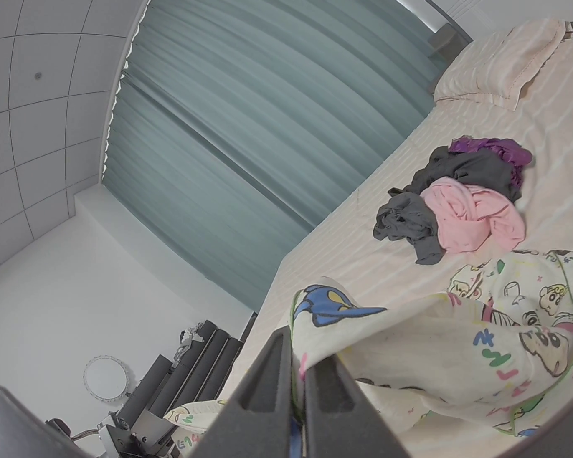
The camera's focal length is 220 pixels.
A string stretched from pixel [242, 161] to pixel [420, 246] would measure 1.61 meters.
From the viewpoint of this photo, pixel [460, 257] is 0.35 meters away.
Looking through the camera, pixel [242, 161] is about 1.77 meters away.
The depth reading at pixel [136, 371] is 1.84 meters.
